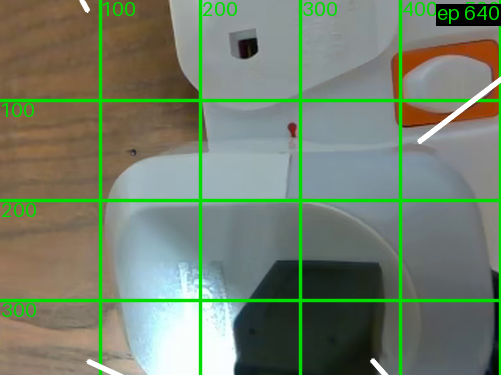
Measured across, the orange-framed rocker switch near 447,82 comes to 0.021 m.
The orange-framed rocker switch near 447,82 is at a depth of 0.091 m.
